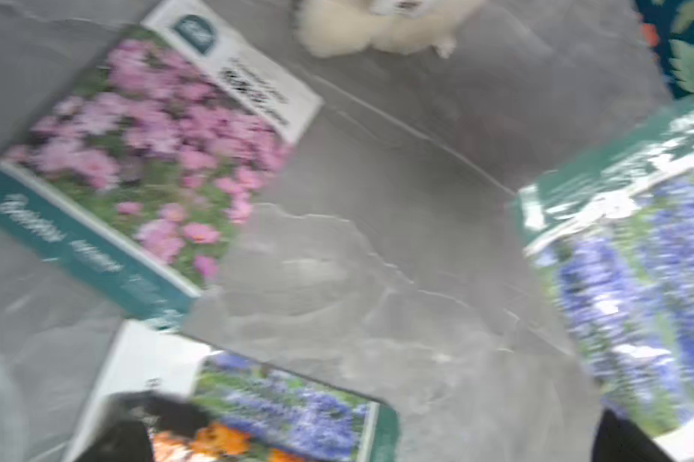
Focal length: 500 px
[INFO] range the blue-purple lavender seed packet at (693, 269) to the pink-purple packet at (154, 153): 10.6 in
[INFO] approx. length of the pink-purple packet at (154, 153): 6.5 in
